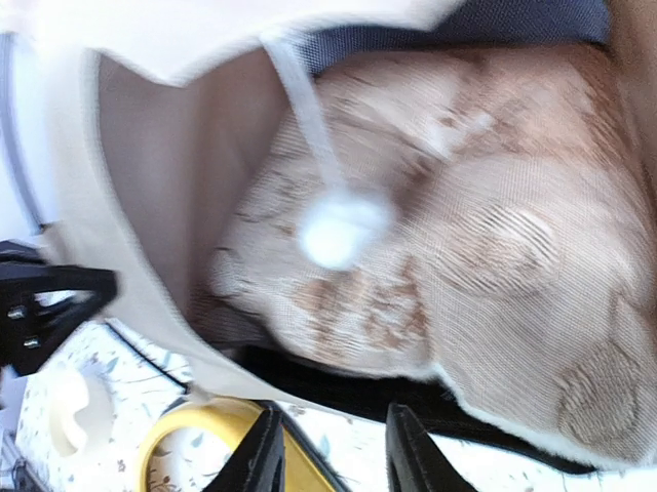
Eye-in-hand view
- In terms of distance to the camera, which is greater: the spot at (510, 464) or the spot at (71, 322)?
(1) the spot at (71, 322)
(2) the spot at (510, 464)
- 2
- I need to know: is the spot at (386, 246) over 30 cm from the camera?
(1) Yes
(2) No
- 2
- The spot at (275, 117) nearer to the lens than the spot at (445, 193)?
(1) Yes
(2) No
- 2
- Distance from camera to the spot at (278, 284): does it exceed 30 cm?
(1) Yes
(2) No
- 2
